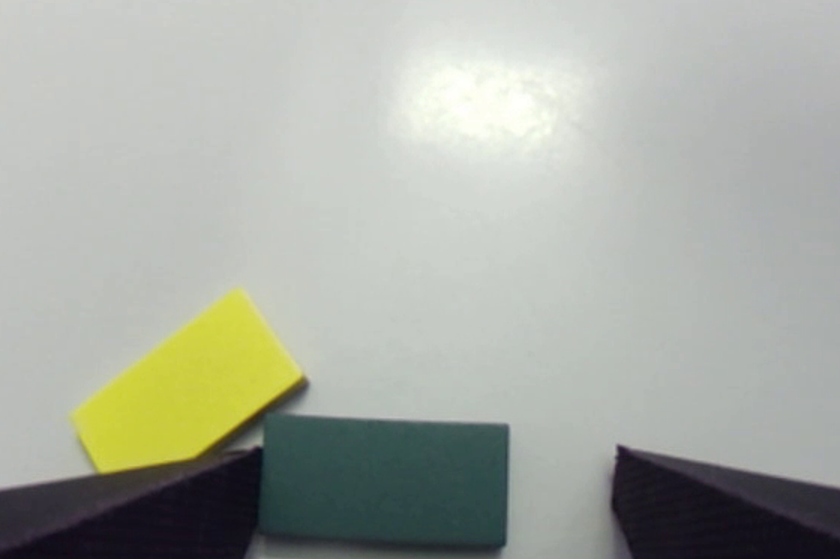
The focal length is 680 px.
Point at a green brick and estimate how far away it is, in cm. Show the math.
Position in the image: (374, 483)
Edge pixels: (382, 543), (387, 420)
Span in pixels = sqrt((387 - 382)^2 + (543 - 420)^2) = 123 px
True span: about 2.1 cm
Distance = focal length * true span / span in pixels = 680 * 2.1 / 123 = 11.6 cm
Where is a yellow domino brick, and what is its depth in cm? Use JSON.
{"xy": [167, 411], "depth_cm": 11.2}
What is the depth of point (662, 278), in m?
0.127
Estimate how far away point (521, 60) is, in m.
0.143
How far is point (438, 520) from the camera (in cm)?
10.8
